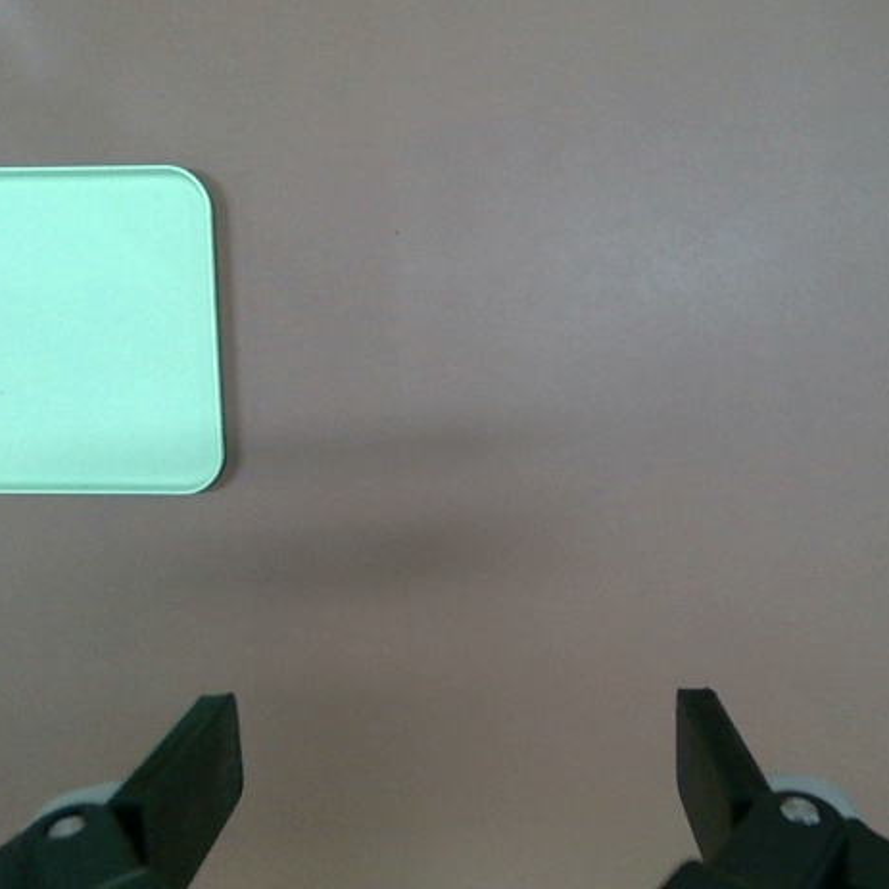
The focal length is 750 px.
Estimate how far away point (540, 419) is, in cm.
60.7
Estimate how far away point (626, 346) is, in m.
0.597
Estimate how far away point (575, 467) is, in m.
0.611
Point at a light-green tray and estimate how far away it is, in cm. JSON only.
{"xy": [52, 292], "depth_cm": 60.8}
